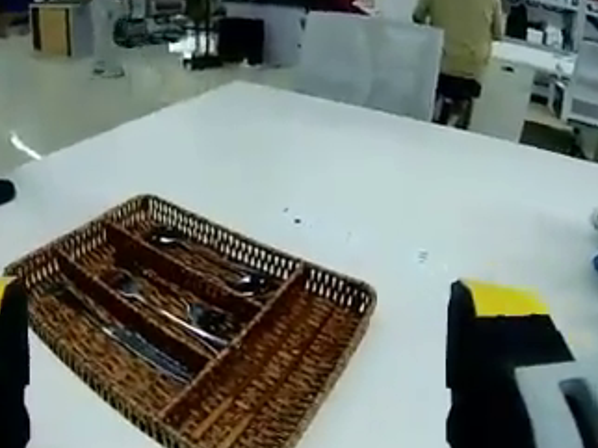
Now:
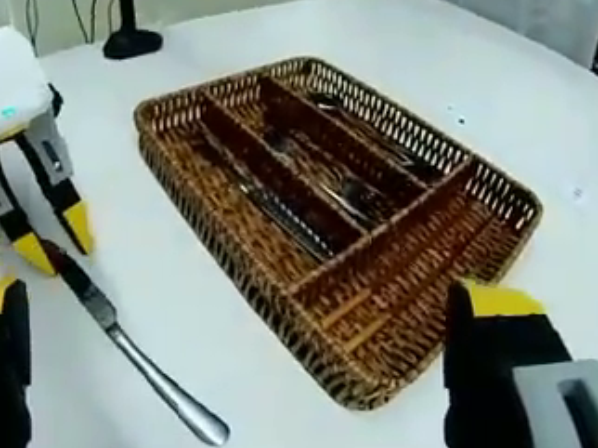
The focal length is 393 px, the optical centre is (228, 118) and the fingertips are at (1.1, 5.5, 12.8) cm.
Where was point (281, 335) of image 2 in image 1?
[166, 446]
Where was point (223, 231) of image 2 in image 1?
[98, 372]
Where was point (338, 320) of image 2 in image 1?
[211, 426]
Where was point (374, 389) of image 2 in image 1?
out of view
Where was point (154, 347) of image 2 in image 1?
out of view
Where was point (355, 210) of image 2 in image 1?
[205, 334]
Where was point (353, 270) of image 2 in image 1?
[213, 384]
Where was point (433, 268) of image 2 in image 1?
[284, 367]
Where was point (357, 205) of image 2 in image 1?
[207, 327]
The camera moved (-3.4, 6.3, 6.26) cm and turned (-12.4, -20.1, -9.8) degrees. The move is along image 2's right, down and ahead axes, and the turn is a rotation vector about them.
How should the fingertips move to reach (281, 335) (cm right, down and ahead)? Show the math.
In image 1: (166, 446)
Lens distortion: too large to triangulate
Estimated depth ≈ 24.1 cm
Right of the camera ≈ 3.7 cm
Down from the camera ≈ 15.0 cm
Offset = (right, down, depth) - fingertips = (3.7, 15.0, 24.1) - (1.1, 5.5, 12.8) = (2.6, 9.5, 11.3) cm
Between the fingers? no
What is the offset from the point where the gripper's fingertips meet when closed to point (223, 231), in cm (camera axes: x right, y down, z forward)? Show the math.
In image 1: (98, 372)
Lens distortion: too large to triangulate
Estimated depth ≈ 27.7 cm
Right of the camera ≈ -0.3 cm
Down from the camera ≈ 8.2 cm
Offset = (right, down, depth) - fingertips = (-0.3, 8.2, 27.7) - (1.1, 5.5, 12.8) = (-1.4, 2.7, 14.9) cm
Between the fingers? no
